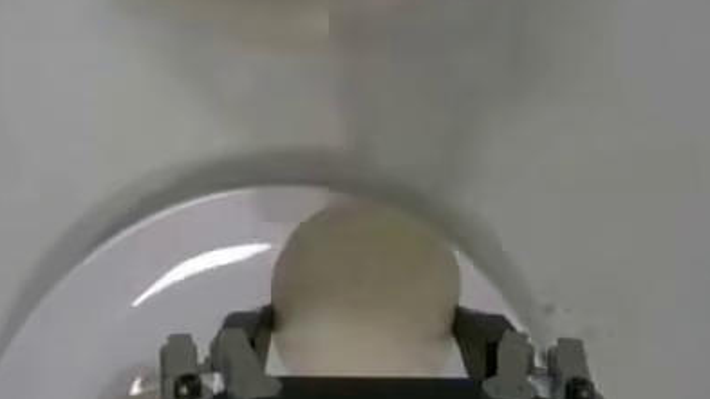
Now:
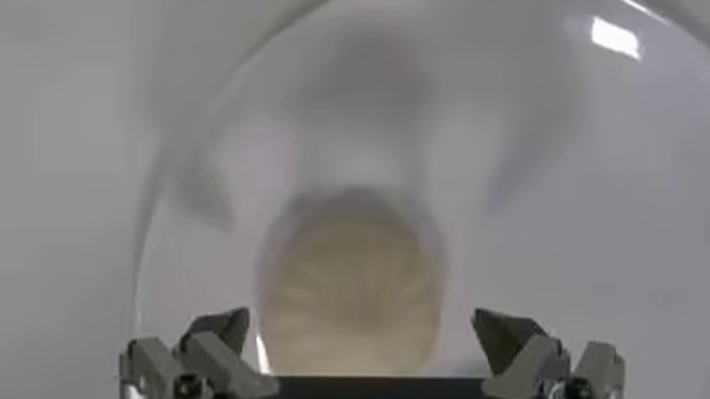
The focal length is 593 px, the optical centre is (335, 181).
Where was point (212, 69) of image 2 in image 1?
[56, 254]
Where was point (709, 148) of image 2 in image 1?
hidden
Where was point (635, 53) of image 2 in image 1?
hidden
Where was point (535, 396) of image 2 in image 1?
on the gripper
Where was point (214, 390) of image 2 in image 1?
on the gripper
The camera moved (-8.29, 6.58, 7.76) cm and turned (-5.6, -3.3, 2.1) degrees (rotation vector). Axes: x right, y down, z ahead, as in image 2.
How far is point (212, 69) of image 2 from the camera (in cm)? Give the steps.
Match in image 1: (56, 254)
Lens distortion: small
Without the rotation = (56, 254) rotated by (5.6, 3.3, -2.1) degrees = (100, 204)
Parallax in y = 204 - 69 = 135 px
Pixels from centre = 204 - 181 = 23 px
Depth = (focal length · move down - pixels from centre · move ahead) / parallax = (593 · 6.58 - 23 · 7.76) / 135 = (3901.94 - 178.48) / 135 = 3723.46 / 135 = 27.6 cm
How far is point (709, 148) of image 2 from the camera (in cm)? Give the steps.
Match in image 1: hidden, so can't triangulate
Estimated depth ≈ 28.0 cm
